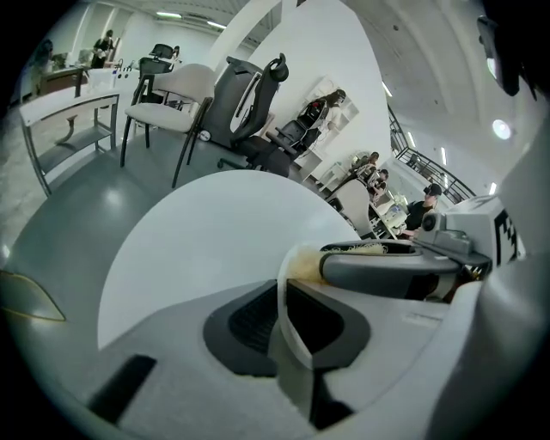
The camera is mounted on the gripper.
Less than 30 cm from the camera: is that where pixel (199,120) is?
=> No
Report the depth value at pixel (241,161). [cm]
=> Approximately 152.2 cm.
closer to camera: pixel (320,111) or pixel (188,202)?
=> Should be pixel (188,202).
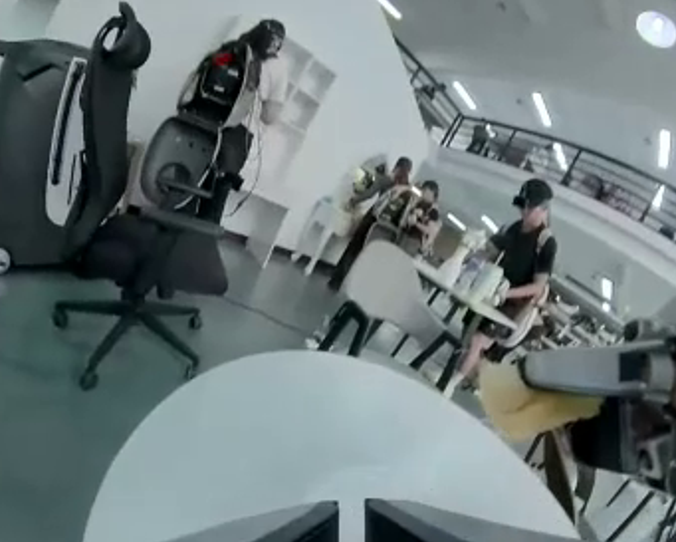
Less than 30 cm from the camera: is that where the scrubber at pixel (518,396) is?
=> Yes
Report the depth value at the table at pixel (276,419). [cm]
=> Approximately 21.8 cm.
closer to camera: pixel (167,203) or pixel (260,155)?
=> Should be pixel (167,203).
